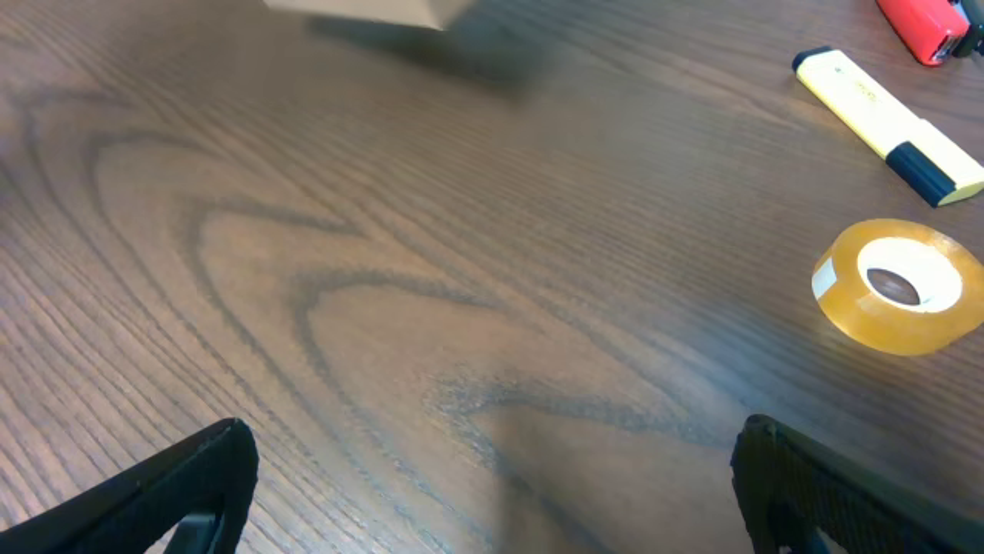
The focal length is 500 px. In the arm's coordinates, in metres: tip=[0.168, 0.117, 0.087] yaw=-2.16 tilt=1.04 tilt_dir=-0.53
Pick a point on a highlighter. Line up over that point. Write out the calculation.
Highlighter: pixel (924, 156)
Where the gripper would land: (515, 532)
Offset right in the picture ≈ 0.198 m
Offset up in the picture ≈ 0.157 m
Picture right, in the arm's axes = (cos(yaw), sin(yaw)) = (cos(-2.16), sin(-2.16)) = (-0.556, -0.831)
Picture up, in the arm's axes = (-sin(yaw), cos(yaw)) = (0.831, -0.556)
Move = offset right · picture right + offset up · picture up = 0.198 · (-0.556, -0.831) + 0.157 · (0.831, -0.556) = (0.020, -0.252) m
New position = tip + move = (0.168, 0.117) + (0.020, -0.252) = (0.188, -0.135) m
Distance to move = √(0.020² + (-0.252)²) = 0.253 m
Lined up to begin with (within 0.02 m)? 0.253 ≥ 0.02, so no
